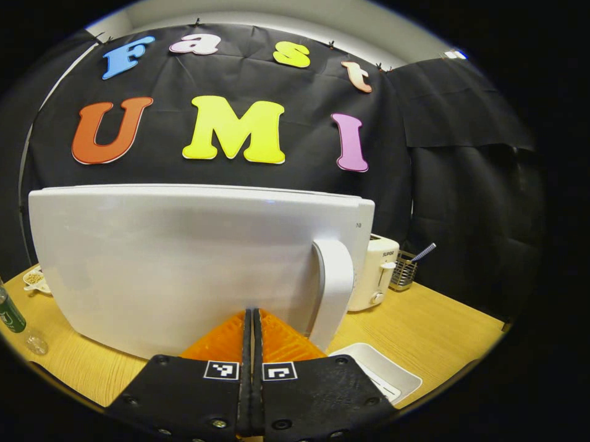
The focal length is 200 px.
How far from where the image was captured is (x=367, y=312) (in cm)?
35.0

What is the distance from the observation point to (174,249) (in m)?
0.107

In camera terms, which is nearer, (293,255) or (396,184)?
(293,255)

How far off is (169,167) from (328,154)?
534 millimetres

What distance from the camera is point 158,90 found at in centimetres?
40.2

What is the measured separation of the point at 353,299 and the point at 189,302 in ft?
1.012

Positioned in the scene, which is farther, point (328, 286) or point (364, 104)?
point (364, 104)

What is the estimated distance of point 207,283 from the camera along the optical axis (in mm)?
118

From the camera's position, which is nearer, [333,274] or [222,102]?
[333,274]

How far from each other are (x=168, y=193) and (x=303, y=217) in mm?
88

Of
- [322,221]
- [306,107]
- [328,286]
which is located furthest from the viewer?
[306,107]

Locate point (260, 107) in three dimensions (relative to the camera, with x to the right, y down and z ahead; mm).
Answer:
(-99, -452, 576)

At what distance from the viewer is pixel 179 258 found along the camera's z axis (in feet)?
0.357

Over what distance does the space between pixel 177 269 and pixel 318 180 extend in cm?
60.6

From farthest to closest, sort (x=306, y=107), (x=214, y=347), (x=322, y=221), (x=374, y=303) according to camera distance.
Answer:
(x=306, y=107)
(x=374, y=303)
(x=322, y=221)
(x=214, y=347)

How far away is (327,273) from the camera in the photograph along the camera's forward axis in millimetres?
120

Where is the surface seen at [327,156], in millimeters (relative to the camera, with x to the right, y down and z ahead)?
(125, -260, 672)

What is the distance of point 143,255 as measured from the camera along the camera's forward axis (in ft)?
0.328

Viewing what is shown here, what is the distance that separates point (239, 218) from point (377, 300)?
1.161 feet

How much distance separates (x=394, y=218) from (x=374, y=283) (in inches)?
22.81

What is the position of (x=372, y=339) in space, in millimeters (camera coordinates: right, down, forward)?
(144, 221, 260)

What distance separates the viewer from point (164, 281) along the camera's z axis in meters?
0.108

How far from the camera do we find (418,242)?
32.44 inches
